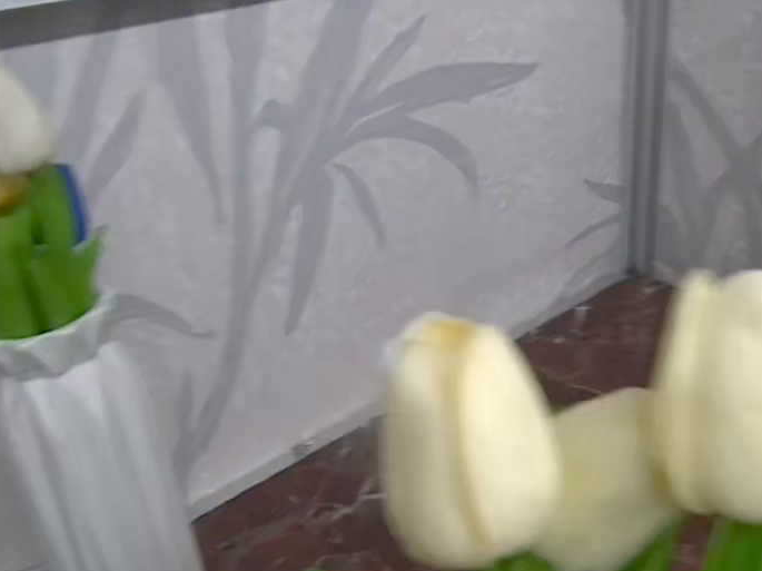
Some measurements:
Query: Estimate the tulip seen at (471,466)'s real width, not how big it looks in the image. Give it in cm. Answer in a sentence.
Result: A gripper closing on the tulip seen at (471,466) needs an opening of about 3.2 centimetres.
Query: depth check: the white vase seen at (78,415) vs the tulip seen at (471,466), which is farther
Answer in a sentence.
Result: Between the white vase seen at (78,415) and the tulip seen at (471,466), the more distant from the lens is the white vase.
